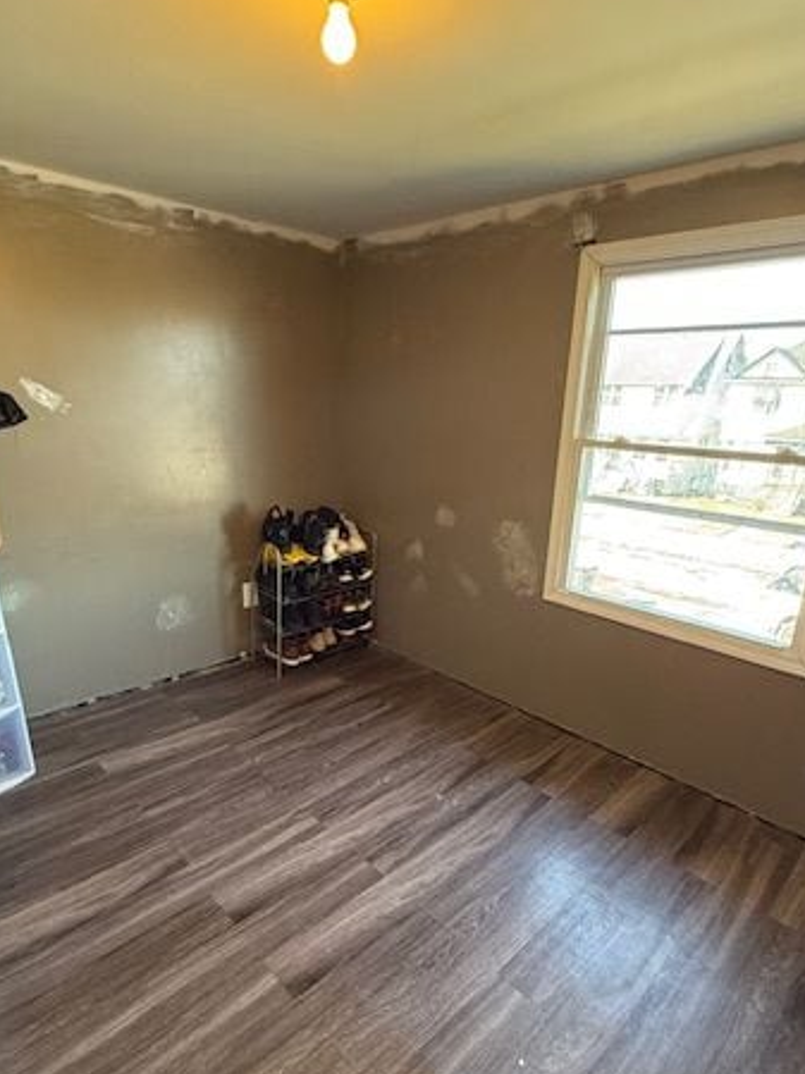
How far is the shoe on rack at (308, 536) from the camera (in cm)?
310.4
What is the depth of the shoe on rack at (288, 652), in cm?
318.8
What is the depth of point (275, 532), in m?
3.06
